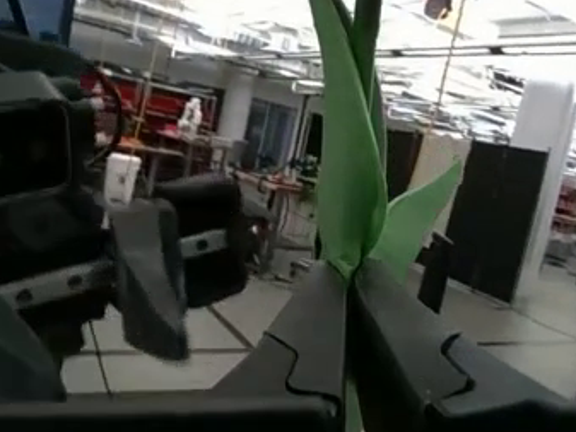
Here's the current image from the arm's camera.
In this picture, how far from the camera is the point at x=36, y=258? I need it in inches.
Around 9.3 inches.
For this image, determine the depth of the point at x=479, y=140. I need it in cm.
563.7 centimeters from the camera.
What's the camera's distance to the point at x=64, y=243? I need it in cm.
Approximately 24.2 centimeters.
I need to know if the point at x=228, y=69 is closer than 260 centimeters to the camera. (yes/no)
no
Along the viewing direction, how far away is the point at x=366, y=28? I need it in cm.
Approximately 9.1 centimeters.
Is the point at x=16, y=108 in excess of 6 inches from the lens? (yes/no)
yes
